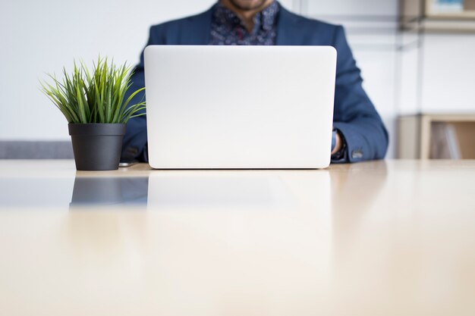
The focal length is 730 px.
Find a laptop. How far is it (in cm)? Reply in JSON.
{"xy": [240, 106], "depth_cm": 117.3}
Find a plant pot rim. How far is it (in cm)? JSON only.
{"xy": [96, 129], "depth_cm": 118.7}
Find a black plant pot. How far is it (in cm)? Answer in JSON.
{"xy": [97, 145], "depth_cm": 119.3}
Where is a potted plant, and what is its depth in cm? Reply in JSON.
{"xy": [95, 111], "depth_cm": 120.6}
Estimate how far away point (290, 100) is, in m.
1.175
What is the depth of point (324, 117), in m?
1.181
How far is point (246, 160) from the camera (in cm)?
118.6
